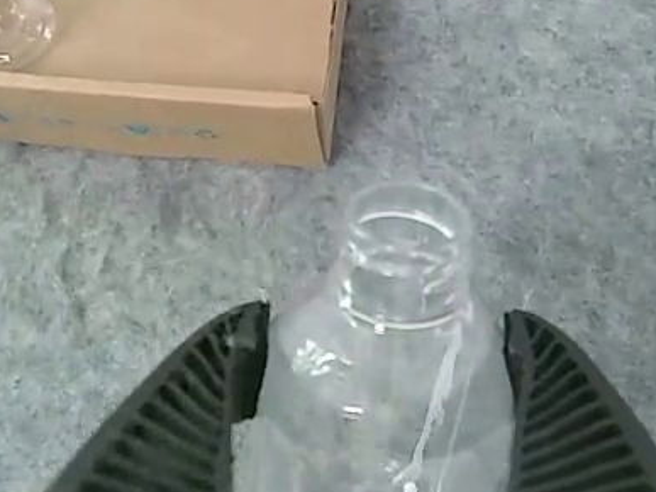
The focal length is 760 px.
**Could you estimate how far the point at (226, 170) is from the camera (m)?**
Approx. 0.289 meters.

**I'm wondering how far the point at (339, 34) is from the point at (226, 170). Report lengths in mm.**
Approx. 66 millimeters.

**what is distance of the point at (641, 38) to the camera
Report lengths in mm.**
Approx. 289 millimeters.

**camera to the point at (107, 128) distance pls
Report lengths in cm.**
Approx. 26.9 centimeters.

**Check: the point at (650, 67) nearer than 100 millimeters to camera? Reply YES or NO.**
NO.

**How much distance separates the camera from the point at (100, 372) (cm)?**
Approx. 27.3 centimeters.

